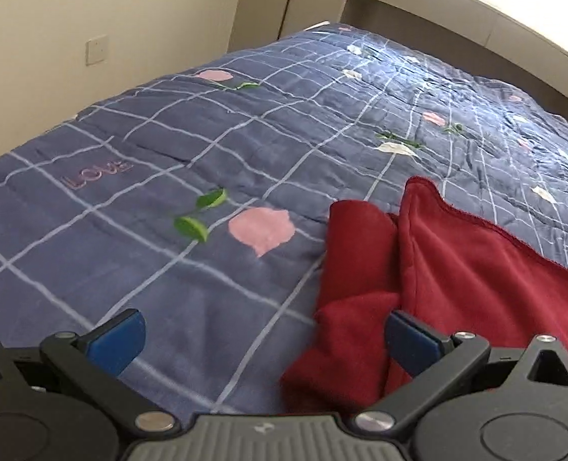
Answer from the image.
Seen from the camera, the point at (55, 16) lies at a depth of 31.2 inches.
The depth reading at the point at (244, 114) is 14.2 inches.
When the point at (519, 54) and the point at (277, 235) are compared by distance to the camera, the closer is the point at (277, 235).
